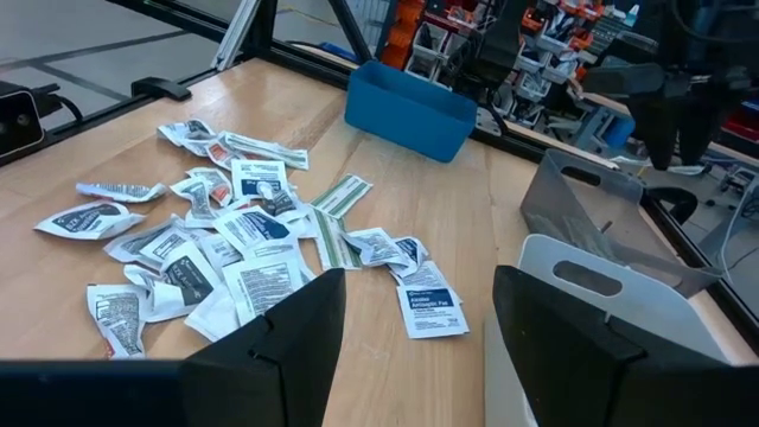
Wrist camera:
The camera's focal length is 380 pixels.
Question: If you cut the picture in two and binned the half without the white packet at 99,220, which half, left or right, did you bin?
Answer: right

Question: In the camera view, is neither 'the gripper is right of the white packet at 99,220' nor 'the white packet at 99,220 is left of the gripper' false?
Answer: yes

